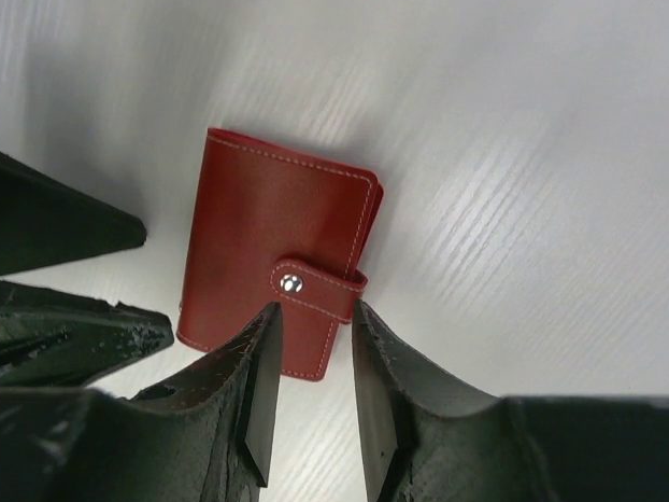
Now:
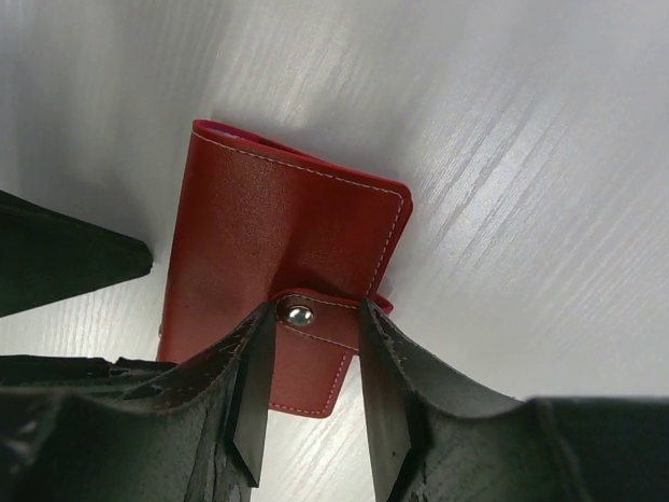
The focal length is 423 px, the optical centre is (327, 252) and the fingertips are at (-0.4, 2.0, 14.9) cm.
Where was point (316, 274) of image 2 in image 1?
[305, 245]
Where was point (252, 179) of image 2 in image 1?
[253, 172]
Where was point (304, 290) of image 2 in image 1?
[295, 260]
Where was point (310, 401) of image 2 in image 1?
[304, 364]
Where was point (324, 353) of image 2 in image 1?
[314, 320]
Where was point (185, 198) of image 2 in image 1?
[201, 191]
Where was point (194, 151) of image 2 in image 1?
[208, 152]
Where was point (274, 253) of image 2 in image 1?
[271, 227]
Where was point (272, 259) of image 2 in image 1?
[269, 232]
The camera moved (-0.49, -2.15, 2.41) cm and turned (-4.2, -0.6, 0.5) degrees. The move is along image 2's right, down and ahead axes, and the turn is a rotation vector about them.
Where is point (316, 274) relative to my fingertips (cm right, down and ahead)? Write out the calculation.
In image 1: (305, 245)
Lens distortion: small
Corrected for the turn = (305, 245) rotated by (4.2, 0.6, -0.5) degrees = (309, 214)
Disparity in y = 214 - 274 = -60 px
Pixels from centre = 214 - 252 = -38 px
Depth = (focal length * move down - pixels from centre * move ahead) / disparity = (423 * (-2.15) - (-38) * 2.41) / (-60) = (-909.45 - (-91.58)) / (-60) = -817.87 / (-60) = 13.6 cm
Right of the camera = (x - centre x) * depth / focal length = (316 - 327) * 13.6 / 423 = -0.4 cm
Down from the camera = (y - centre y) * depth / focal length = (274 - 252) * 13.6 / 423 = 0.7 cm
From the fingertips = (right, down, depth) - fingertips = (-0.4, 0.7, 13.6) - (-0.4, 2.0, 14.9) = (0.0, -1.3, -1.3) cm
Would the fingertips close on that exact spot? no
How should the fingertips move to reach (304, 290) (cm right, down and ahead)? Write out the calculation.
In image 1: (295, 260)
Lens distortion: small
Corrected for the turn = (295, 260) rotated by (4.2, 0.6, -0.5) degrees = (299, 229)
Disparity in y = 229 - 290 = -61 px
Pixels from centre = 229 - 252 = -23 px
Depth = (focal length * move down - pixels from centre * move ahead) / disparity = (423 * (-2.15) - (-23) * 2.41) / (-61) = (-909.45 - (-55.43)) / (-61) = -854.02 / (-61) = 14.0 cm
Right of the camera = (x - centre x) * depth / focal length = (304 - 327) * 14.0 / 423 = -0.8 cm
Down from the camera = (y - centre y) * depth / focal length = (290 - 252) * 14.0 / 423 = 1.3 cm
From the fingertips = (right, down, depth) - fingertips = (-0.8, 1.3, 14.0) - (-0.4, 2.0, 14.9) = (-0.4, -0.7, -0.9) cm
Would the fingertips close on that exact spot? maybe
